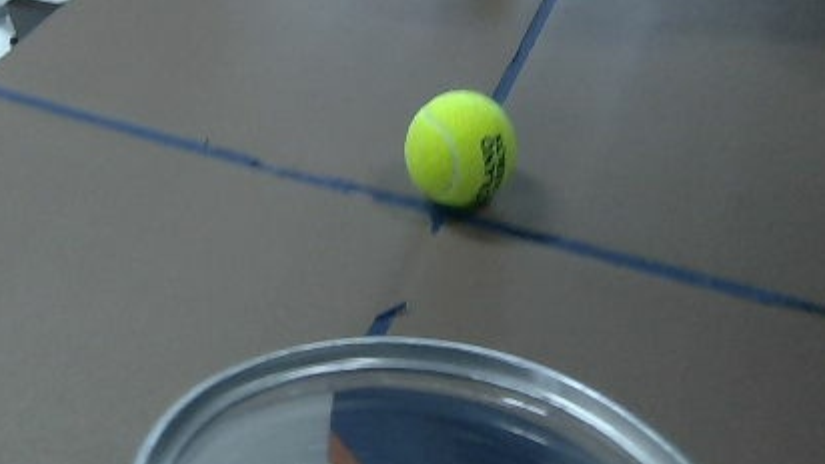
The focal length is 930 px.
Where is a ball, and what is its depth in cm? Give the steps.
Position in the image: (457, 151)
Edges: (460, 91), (460, 207)
Size in pixels = 207 − 91 = 116 px
Real size ≈ 7.2 cm
Depth = focal length × real size / size in pixels = 930 × 7.2 / 116 = 57.7 cm
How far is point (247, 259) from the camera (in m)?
0.57
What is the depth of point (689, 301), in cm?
51.5
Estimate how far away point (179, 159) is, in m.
0.65
